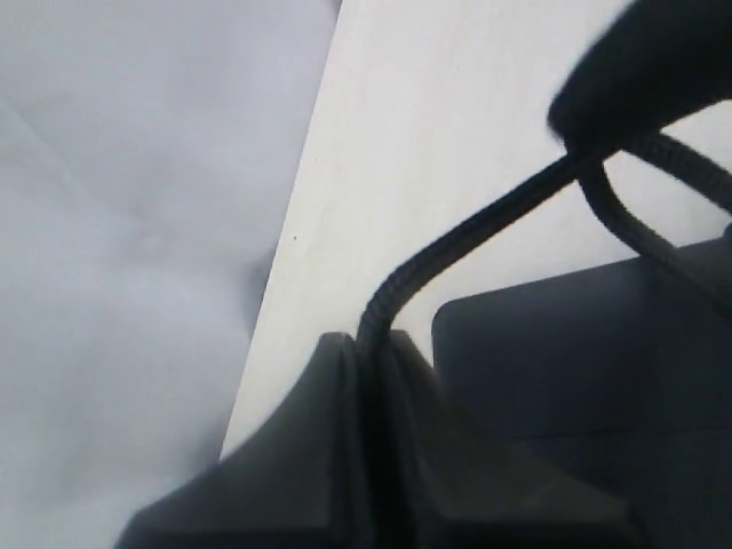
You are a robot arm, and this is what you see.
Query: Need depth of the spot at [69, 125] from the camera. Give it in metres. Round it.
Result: About 0.35 metres.
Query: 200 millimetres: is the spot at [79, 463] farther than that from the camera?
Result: Yep.
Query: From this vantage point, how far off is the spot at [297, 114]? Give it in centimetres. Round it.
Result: Estimated at 48 centimetres.
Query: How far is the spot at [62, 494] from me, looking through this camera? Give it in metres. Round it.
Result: Approximately 0.36 metres.
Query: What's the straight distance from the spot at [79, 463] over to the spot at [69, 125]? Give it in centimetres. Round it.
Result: Around 21 centimetres, point to point.
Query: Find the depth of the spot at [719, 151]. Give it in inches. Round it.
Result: About 10 inches.
